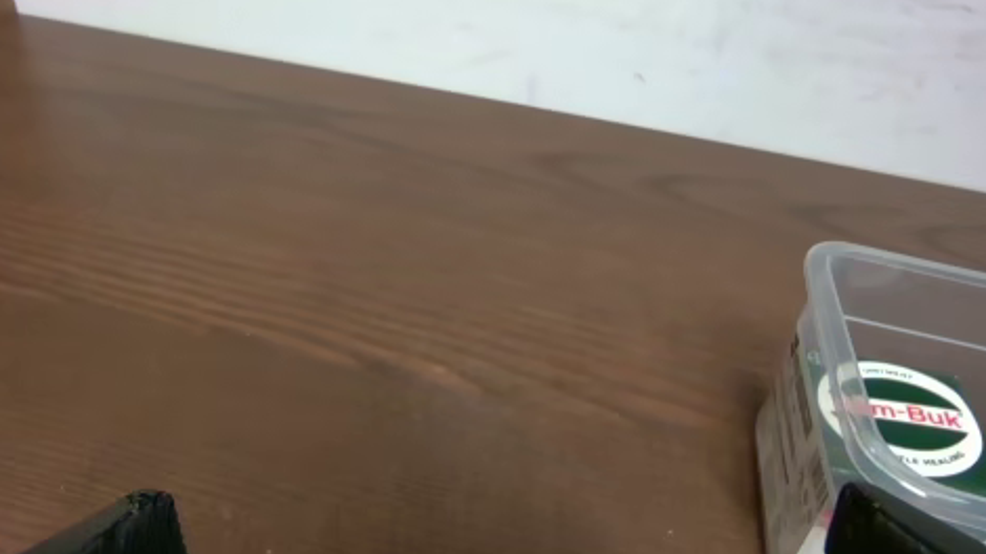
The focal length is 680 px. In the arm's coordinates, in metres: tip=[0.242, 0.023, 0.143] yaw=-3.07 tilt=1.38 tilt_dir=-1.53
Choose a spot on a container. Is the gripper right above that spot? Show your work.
Container: pixel (821, 351)
Going straight down, the gripper lands: below the image
Gap right in the image ~ 0.126 m
Gap up in the image ~ 0.118 m
Image right, in the arm's axes = (cos(yaw), sin(yaw)) = (cos(-3.07), sin(-3.07)) = (-0.997, -0.072)
Image up, in the arm's axes = (-sin(yaw), cos(yaw)) = (0.072, -0.997)
Move = gap right * image right + gap up * image up = 0.126 * (-0.997, -0.072) + 0.118 * (0.072, -0.997) = (-0.117, -0.127) m
Goal = tip + move = (0.242, 0.023) + (-0.117, -0.127) = (0.125, -0.104) m
Length of the move = sqrt((-0.117)**2 + (-0.127)**2) = 0.173 m
Lined up (within 0.02 m)? 0.173 >= 0.02, so no
